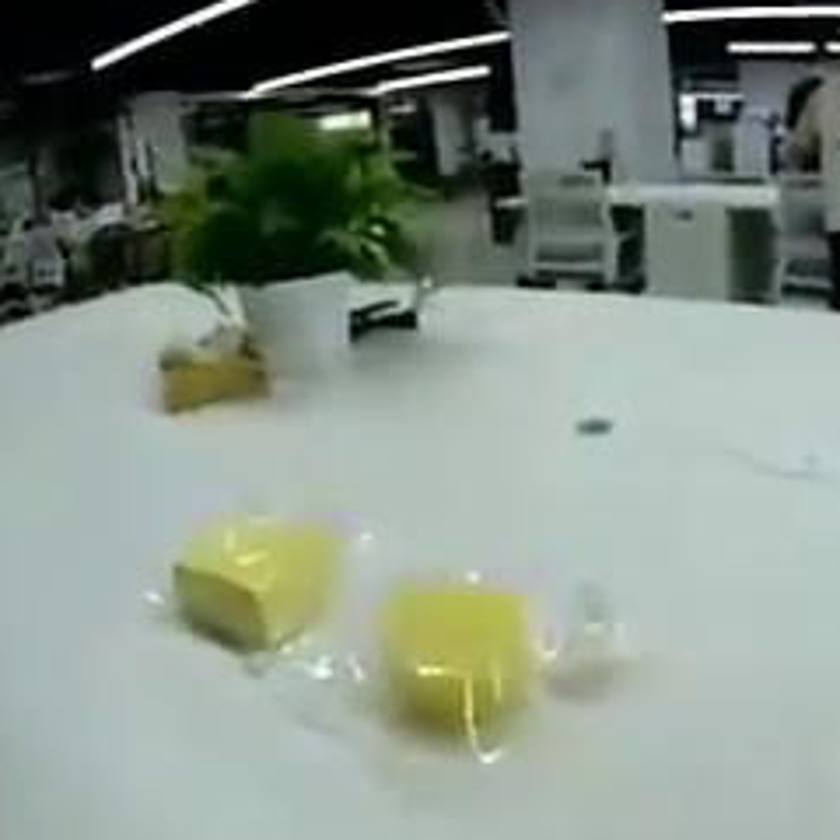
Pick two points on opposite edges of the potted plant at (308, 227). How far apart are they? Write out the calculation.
Real size ≈ 26.2 cm
Edges: (239, 297), (382, 154)
Size in the image = √((382 - 239)² + (297 - 154)²) = 202 px
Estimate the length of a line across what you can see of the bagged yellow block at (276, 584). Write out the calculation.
Real size ≈ 10.1 cm
Edges: (176, 584), (334, 584)
Size in the image = 334 - 176 = 158 px
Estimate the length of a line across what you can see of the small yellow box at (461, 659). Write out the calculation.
Real size ≈ 7.4 cm
Edges: (383, 659), (533, 659)
Size in the image = 533 - 383 = 150 px
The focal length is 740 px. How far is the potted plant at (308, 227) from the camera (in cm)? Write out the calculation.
Depth = focal length · real size / size in the image = 740 · 26.2 / 202 = 96.0 cm
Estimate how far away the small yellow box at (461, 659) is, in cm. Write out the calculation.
Depth = focal length · real size / size in the image = 740 · 7.4 / 150 = 36.5 cm
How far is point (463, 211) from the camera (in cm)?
545.9
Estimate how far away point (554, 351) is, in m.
0.95
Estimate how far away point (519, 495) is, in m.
0.58
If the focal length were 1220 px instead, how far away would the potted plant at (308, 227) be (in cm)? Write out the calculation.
Depth = focal length · real size / size in the image = 1220 · 26.2 / 202 = 158.2 cm
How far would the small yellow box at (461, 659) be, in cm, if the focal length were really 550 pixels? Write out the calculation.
Depth = focal length · real size / size in the image = 550 · 7.4 / 150 = 27.1 cm
